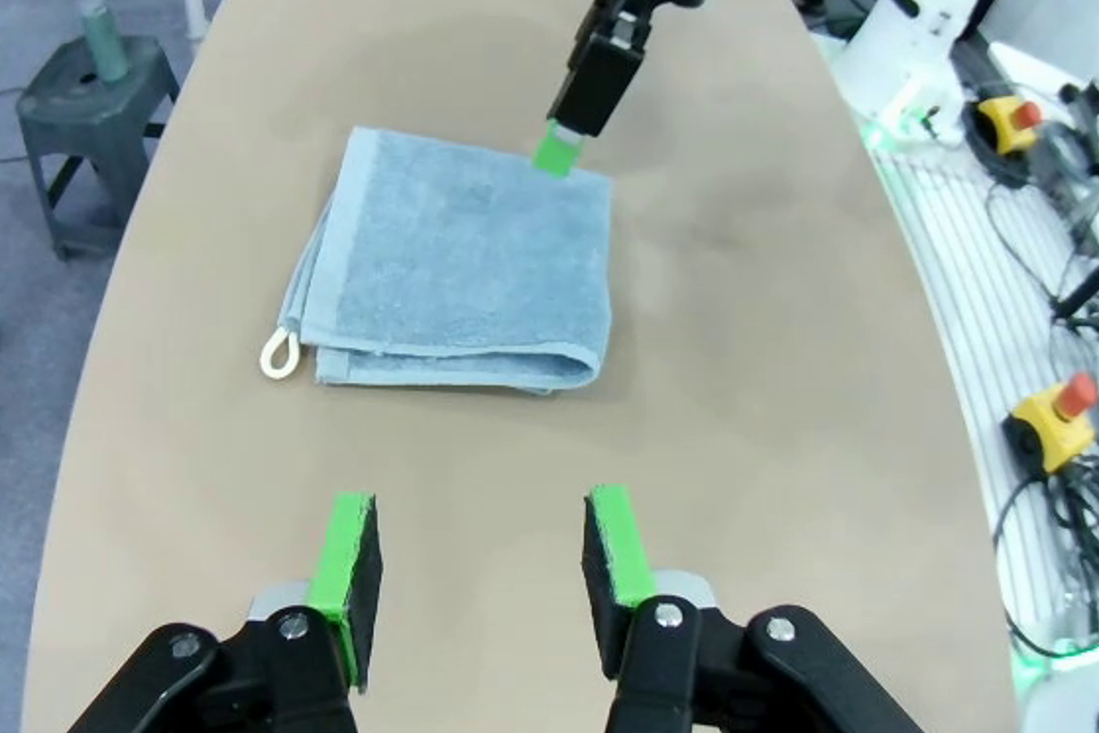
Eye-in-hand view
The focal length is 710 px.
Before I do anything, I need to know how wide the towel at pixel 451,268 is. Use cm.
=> 19.4cm
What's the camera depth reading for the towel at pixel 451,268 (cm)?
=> 44.9cm
